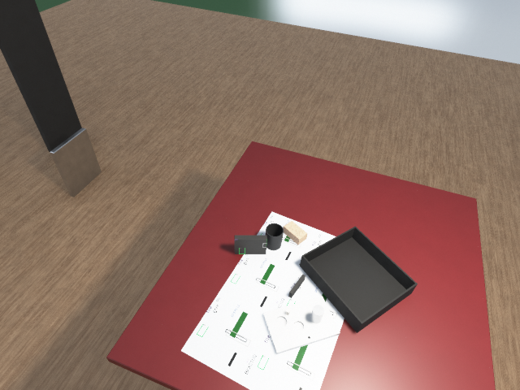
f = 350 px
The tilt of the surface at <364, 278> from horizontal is 0°.
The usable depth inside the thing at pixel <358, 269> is 4.6 centimeters.
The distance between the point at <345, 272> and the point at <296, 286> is 15.9 centimeters.
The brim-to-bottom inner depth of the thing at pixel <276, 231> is 6.1 centimeters.
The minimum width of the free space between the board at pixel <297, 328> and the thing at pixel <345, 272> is 1.2 centimeters.
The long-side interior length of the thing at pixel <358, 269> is 22.4 centimeters.
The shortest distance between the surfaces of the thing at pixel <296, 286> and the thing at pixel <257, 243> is 12.6 centimeters.
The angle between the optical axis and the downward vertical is 46°.
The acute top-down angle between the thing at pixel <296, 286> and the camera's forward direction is 33°.
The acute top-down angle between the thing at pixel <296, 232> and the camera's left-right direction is 48°.
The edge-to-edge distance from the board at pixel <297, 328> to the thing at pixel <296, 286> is 2.2 centimeters.
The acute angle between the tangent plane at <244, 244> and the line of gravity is 0°.
